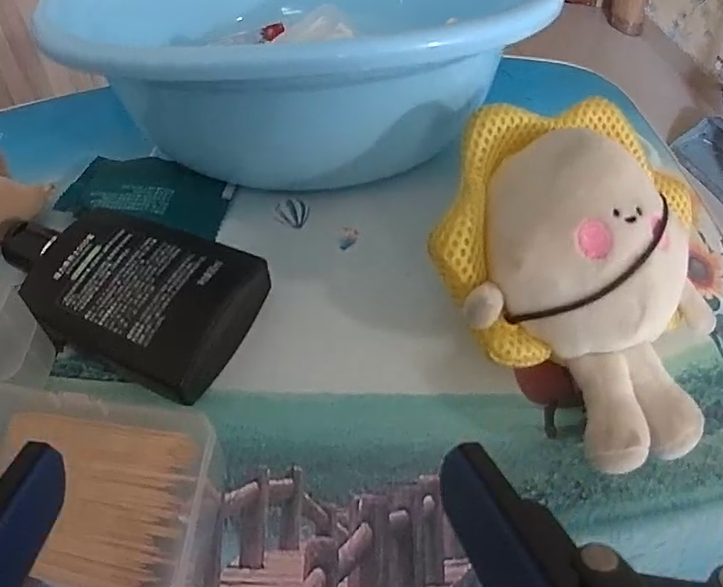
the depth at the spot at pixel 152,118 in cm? 20.5
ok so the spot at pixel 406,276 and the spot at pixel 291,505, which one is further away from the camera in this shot spot at pixel 406,276
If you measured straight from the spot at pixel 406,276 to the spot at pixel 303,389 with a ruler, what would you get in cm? 6.4
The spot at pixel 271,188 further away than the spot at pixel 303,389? yes
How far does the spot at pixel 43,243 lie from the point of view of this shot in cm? 19.3
